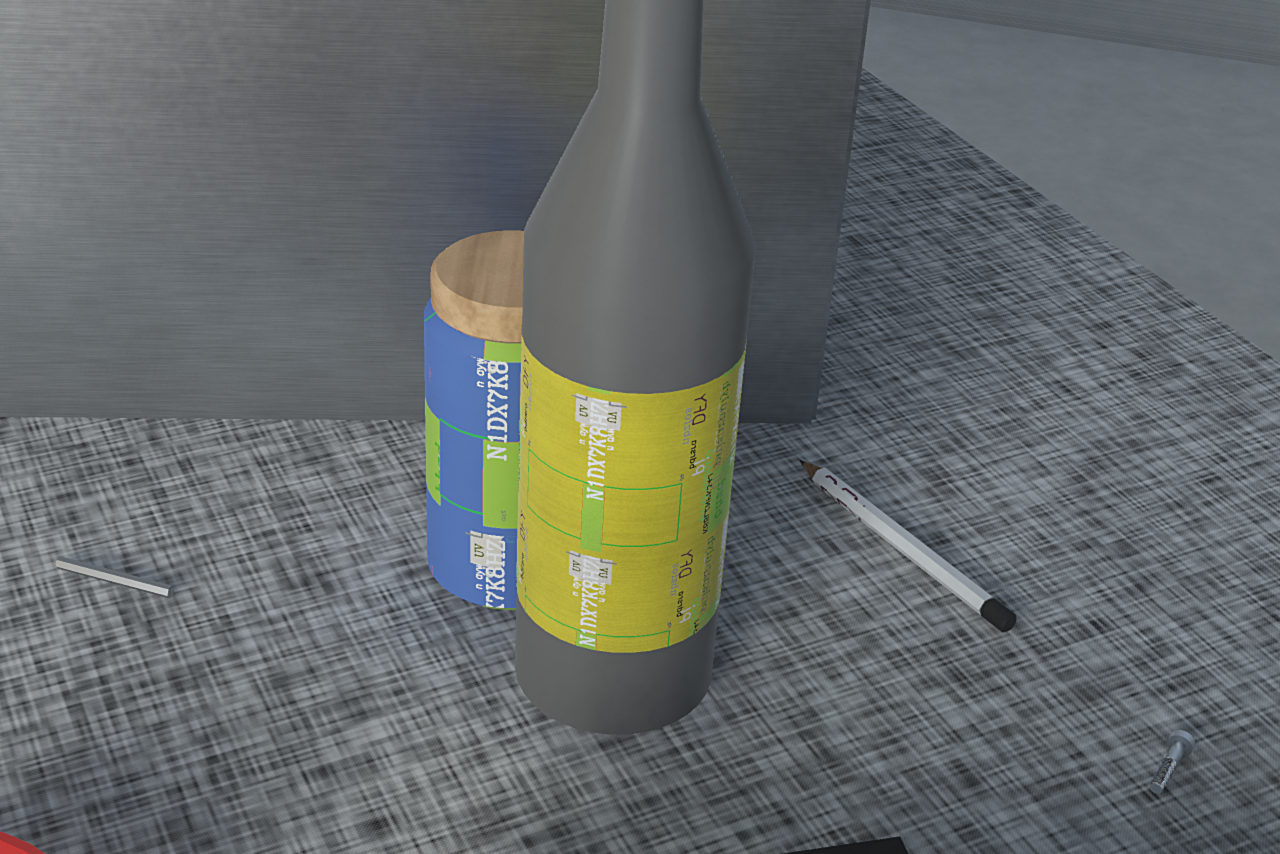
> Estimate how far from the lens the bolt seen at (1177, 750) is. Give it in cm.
About 66.7 cm
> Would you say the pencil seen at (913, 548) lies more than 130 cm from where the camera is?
No
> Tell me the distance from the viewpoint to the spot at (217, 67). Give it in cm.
About 72.6 cm
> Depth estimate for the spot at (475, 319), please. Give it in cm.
About 64.6 cm
